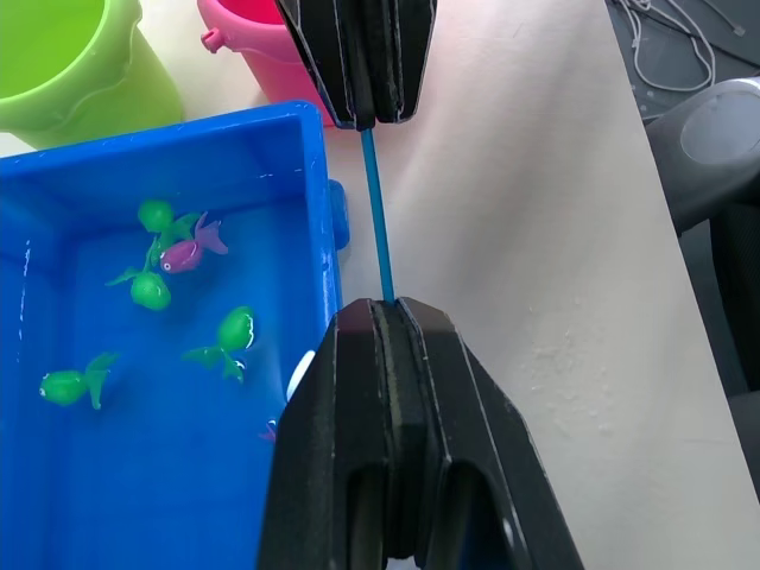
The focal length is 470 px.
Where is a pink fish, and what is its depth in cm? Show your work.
Pixel: (183, 255)
Edge pixels: (173, 272), (218, 230)
Size in pixels = √((218 − 173)² + (272 − 230)²) = 62 px
Actual size ≈ 3.4 cm
Depth = focal length × actual size ÷ size in pixels = 470 × 3.4 ÷ 62 = 25.8 cm
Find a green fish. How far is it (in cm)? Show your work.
Pixel: (235, 329)
Edge pixels: (214, 365), (240, 306)
Size in pixels = √((240 − 214)² + (365 − 306)²) = 64 px
Actual size ≈ 3.4 cm
Depth = focal length × actual size ÷ size in pixels = 470 × 3.4 ÷ 64 = 25.0 cm
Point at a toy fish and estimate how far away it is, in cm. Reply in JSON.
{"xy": [64, 386], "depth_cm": 23.1}
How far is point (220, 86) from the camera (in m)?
0.313
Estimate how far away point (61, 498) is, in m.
0.236
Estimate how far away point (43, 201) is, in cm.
24.5
